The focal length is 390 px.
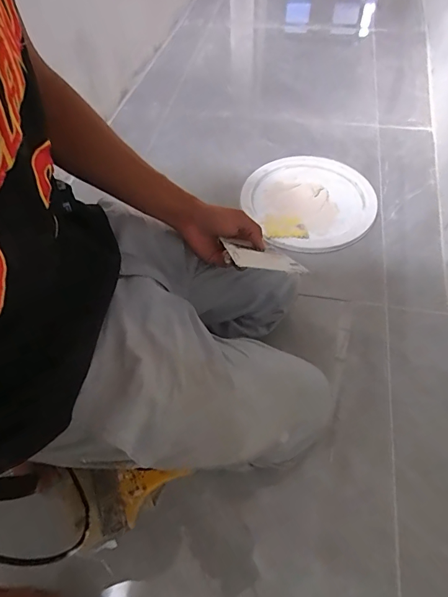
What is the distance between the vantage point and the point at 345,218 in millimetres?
870

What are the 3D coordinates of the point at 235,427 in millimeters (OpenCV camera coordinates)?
(12, 138, 414)

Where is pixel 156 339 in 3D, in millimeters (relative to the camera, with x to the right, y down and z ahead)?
(-74, 45, 423)

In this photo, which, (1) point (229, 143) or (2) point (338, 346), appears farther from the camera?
(1) point (229, 143)

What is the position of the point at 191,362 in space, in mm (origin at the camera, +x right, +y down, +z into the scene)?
(-35, 70, 422)

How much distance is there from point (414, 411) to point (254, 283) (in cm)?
33.3

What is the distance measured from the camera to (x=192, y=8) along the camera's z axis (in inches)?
58.52

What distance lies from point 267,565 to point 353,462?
0.616 ft

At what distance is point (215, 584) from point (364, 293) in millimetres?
534

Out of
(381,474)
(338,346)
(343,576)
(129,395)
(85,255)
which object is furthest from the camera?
(338,346)

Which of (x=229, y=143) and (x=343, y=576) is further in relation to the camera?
(x=229, y=143)

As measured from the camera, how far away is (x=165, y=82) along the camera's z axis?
1.237 meters

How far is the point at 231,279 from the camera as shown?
23.19 inches

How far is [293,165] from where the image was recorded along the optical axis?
0.967 m

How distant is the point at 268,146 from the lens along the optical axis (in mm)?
1060

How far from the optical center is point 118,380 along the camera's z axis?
0.388 metres

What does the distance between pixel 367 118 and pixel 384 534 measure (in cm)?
103.6

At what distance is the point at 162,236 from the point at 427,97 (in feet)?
3.462

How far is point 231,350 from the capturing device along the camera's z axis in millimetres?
471

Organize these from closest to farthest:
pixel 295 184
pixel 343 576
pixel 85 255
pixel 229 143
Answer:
pixel 85 255 < pixel 343 576 < pixel 295 184 < pixel 229 143

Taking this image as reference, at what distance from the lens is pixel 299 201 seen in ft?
2.936

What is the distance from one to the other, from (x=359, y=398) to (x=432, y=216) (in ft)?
1.613

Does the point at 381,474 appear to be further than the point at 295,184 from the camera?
No
